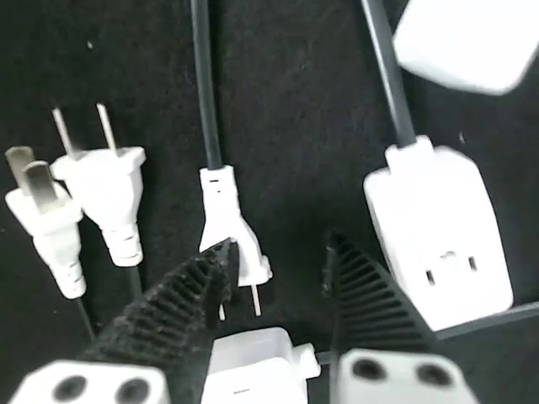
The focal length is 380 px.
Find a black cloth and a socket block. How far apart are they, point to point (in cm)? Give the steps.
Black cloth: at (286, 126), depth ≈ 10.9 cm
Socket block: at (442, 236), depth ≈ 10.2 cm
Gap across the image ≈ 5.1 cm
Depth gap = 10.9 - 10.2 = 0.7 cm
Straight-line distance = √(gap across the image² + depth gap²) = √(5.1² + 0.7²) = 5.1 cm
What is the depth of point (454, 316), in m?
0.109
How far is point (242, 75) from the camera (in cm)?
10.4
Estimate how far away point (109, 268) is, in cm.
13.1
